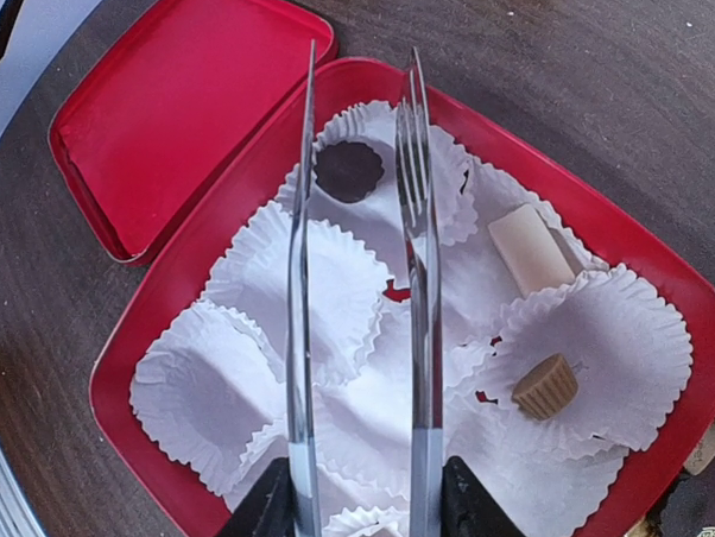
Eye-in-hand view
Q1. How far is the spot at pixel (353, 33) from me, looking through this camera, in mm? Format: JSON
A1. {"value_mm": 212}

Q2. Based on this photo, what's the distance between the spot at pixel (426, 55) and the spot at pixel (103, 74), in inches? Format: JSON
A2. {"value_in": 10.2}

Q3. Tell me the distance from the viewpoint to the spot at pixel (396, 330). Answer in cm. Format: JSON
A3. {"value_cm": 15.8}

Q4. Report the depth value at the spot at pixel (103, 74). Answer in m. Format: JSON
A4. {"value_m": 0.260}

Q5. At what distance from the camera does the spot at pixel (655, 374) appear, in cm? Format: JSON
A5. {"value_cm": 12.1}

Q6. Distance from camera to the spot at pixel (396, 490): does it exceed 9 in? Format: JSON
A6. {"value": false}

